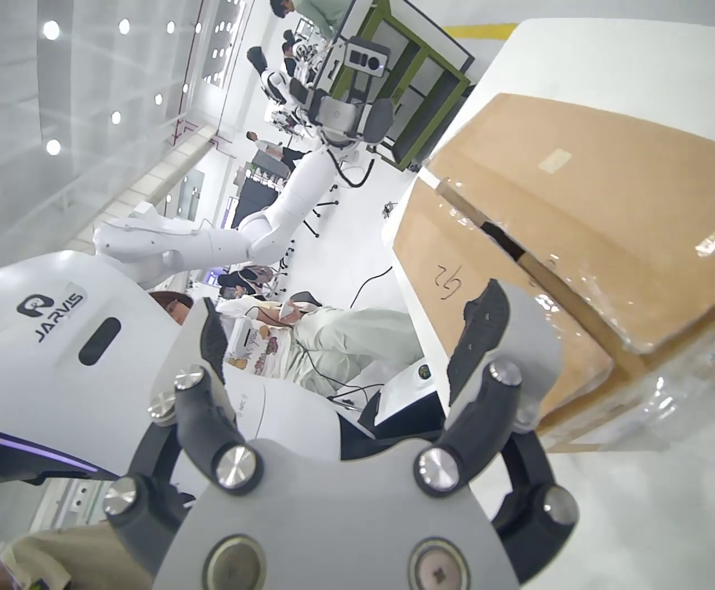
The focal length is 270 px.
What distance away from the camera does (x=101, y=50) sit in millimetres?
3519

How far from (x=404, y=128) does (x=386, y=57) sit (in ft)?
5.704

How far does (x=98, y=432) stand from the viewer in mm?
296

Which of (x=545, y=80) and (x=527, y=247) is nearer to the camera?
(x=527, y=247)

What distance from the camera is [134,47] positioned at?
4025 millimetres

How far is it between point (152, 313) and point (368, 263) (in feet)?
6.167

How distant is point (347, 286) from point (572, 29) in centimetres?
210.9

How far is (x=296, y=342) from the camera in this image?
1.144 meters

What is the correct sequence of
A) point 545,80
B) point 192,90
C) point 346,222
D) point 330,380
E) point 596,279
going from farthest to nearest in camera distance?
point 192,90 > point 346,222 > point 330,380 > point 545,80 > point 596,279

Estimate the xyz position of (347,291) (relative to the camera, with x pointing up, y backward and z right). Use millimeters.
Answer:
(-73, -2378, 6)

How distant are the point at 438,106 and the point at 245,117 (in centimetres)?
558.6

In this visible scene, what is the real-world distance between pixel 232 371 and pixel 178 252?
0.881ft

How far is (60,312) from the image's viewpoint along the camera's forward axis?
0.293 metres

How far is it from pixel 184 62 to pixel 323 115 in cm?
728.1

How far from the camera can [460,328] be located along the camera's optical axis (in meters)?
0.259

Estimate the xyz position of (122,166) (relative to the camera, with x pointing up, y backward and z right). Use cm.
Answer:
(225.6, -494.4, -430.0)

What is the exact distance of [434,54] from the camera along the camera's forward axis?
1405 millimetres

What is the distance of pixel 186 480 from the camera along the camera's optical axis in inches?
14.75

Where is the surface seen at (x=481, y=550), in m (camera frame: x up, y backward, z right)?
(-0.049, -0.044, 0.025)

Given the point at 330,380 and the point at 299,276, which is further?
the point at 299,276

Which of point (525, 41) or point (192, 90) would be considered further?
point (192, 90)

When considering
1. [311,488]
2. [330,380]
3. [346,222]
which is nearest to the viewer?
[311,488]

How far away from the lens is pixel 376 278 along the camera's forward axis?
79.58 inches
